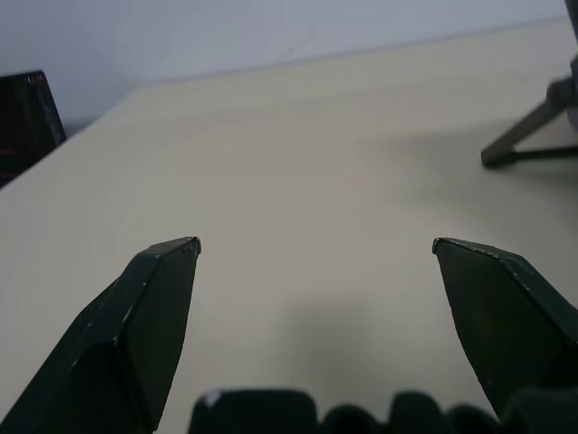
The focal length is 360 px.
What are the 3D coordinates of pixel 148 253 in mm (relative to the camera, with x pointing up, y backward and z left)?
(-7, -77, 30)

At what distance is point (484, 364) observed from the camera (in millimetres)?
78

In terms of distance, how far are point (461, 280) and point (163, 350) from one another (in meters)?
0.072

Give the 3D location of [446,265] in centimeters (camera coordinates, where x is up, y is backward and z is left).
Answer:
(-1.3, -9.8, -4.3)

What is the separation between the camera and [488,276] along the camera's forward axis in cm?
7.8

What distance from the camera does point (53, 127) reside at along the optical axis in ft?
1.998

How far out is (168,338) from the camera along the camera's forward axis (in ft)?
0.250

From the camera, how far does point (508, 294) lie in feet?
0.232

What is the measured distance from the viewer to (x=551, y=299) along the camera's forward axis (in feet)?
0.213

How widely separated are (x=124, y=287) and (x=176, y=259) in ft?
0.055

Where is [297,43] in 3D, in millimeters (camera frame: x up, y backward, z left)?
(289, -584, -14)

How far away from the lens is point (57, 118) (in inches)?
24.36

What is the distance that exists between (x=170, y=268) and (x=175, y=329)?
0.014m

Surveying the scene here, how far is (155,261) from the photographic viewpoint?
2.90 inches

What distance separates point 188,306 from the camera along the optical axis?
91 millimetres

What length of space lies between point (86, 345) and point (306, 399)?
0.036 m

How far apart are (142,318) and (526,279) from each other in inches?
2.90

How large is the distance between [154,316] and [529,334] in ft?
0.232
